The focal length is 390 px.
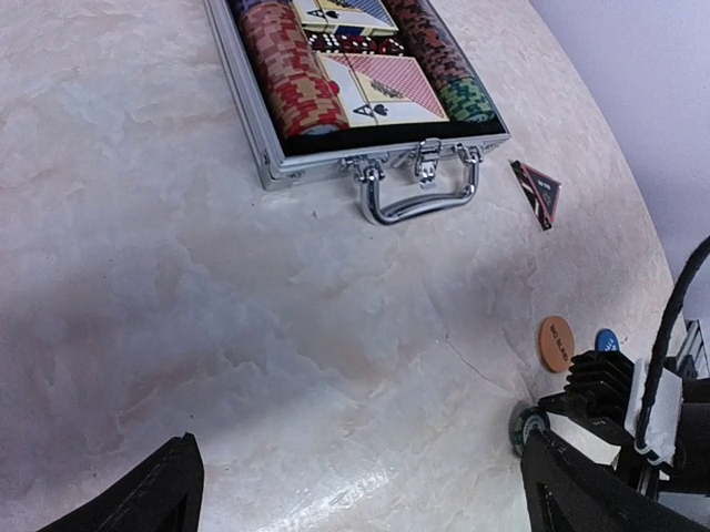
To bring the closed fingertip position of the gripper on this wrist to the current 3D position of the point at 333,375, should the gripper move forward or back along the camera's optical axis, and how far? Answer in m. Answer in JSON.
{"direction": "forward", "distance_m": 0.113}

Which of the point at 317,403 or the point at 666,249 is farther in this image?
the point at 666,249

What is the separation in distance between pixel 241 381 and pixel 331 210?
113 mm

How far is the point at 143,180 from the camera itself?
189 millimetres

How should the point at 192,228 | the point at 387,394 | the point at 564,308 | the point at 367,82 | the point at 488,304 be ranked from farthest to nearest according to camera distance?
the point at 564,308, the point at 488,304, the point at 367,82, the point at 387,394, the point at 192,228

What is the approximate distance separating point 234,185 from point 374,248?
92 millimetres

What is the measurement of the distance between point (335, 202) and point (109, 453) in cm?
19.0

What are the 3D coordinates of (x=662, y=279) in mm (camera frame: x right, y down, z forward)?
(453, 20, 456)

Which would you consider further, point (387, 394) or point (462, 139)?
point (462, 139)

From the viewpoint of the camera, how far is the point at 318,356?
20.7cm

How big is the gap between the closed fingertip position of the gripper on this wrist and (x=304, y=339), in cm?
11.6

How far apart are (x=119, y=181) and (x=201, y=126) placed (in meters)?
0.060

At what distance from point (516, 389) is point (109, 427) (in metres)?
0.261

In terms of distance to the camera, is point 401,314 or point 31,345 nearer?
point 31,345

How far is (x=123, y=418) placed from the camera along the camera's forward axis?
0.153 m

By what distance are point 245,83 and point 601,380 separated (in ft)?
0.800

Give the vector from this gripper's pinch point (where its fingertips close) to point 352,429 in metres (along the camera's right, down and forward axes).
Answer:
(-0.003, 0.039, 0.109)

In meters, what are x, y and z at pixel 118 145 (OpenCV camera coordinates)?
(-0.135, -0.068, 0.186)

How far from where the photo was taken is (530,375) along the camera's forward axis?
0.899 ft

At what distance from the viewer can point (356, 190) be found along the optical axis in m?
0.248

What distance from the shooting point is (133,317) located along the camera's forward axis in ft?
0.556

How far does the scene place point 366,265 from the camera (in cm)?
23.6

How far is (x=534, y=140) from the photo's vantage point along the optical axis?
371 millimetres

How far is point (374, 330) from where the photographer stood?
0.226 meters

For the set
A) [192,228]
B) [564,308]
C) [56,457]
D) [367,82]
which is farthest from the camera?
[564,308]

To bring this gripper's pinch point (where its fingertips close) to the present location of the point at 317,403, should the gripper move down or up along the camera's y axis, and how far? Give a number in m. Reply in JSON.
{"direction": "down", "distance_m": 0.022}

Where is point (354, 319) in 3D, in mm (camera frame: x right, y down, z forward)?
(-1, 30, 222)
